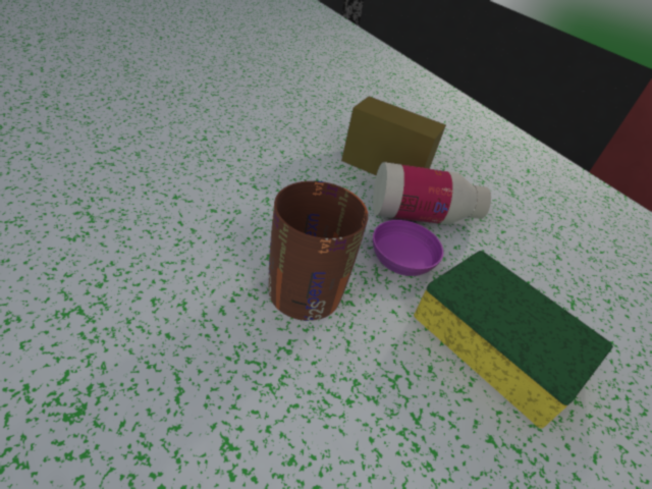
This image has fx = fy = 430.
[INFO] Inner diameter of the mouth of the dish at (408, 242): 6 centimetres
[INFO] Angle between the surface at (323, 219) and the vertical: 1°
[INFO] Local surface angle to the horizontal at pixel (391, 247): 0°
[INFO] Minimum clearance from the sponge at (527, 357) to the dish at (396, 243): 2 centimetres
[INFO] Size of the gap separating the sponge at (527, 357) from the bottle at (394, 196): 6 centimetres
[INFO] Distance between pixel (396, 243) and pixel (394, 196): 4 centimetres
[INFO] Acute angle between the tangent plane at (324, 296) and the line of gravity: 3°
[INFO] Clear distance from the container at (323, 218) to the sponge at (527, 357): 5 centimetres
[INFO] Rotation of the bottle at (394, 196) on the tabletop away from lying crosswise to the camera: 1°
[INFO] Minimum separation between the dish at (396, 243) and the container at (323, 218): 4 centimetres
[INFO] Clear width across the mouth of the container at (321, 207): 6 centimetres
